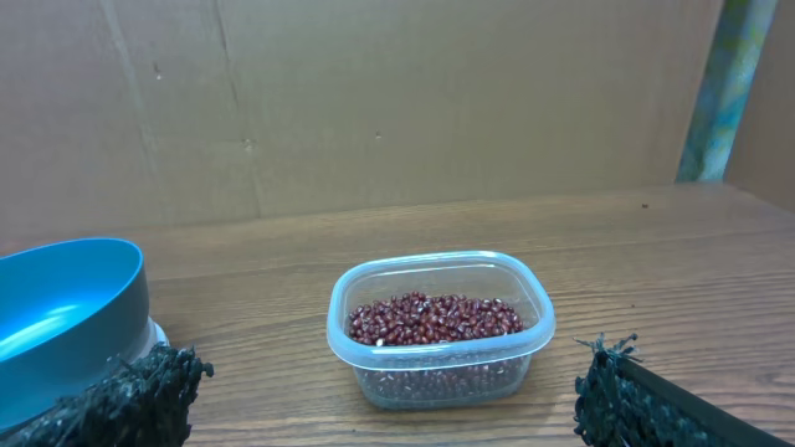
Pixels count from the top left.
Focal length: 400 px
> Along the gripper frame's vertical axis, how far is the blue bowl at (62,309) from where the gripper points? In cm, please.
down by 15.0 cm
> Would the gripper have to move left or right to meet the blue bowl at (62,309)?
left
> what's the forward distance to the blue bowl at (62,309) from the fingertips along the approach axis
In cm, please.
roughly 22.0 cm
